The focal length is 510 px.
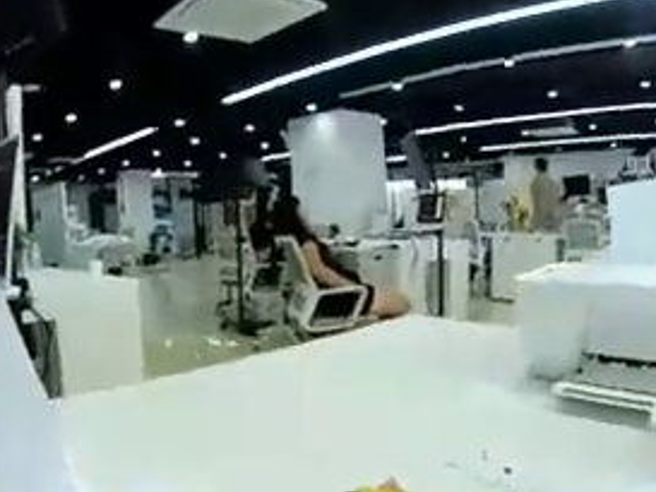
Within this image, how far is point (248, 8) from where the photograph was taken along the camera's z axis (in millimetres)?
3288

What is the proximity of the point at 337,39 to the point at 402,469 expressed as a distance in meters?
4.836

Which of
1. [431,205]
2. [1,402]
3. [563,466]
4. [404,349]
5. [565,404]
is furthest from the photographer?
[431,205]

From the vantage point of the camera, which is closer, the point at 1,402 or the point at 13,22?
the point at 1,402

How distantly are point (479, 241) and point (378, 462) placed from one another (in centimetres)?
583.1

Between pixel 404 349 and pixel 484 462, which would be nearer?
pixel 484 462

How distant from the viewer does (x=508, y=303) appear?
18.785ft

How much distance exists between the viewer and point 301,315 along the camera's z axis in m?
2.933

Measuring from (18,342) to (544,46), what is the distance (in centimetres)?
584.2

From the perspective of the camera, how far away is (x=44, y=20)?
22.82 inches

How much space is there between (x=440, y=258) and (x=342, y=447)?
342.3cm

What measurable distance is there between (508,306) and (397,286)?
246.1 centimetres

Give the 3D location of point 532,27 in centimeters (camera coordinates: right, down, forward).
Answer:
(226.5, -216.7, 459.5)

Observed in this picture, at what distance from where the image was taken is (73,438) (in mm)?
468

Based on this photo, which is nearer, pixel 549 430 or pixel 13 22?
pixel 549 430

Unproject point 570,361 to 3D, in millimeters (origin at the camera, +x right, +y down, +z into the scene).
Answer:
(361, 152, 658)

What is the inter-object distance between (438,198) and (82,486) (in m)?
3.451

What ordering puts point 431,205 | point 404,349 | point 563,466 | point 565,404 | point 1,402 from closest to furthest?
point 1,402 < point 563,466 < point 565,404 < point 404,349 < point 431,205

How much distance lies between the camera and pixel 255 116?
5.686 meters

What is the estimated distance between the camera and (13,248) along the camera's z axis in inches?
25.78

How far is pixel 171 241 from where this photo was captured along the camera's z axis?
507.9 cm

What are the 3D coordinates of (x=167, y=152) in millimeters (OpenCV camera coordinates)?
(-1691, -1023, 5169)

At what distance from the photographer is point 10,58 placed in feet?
2.030
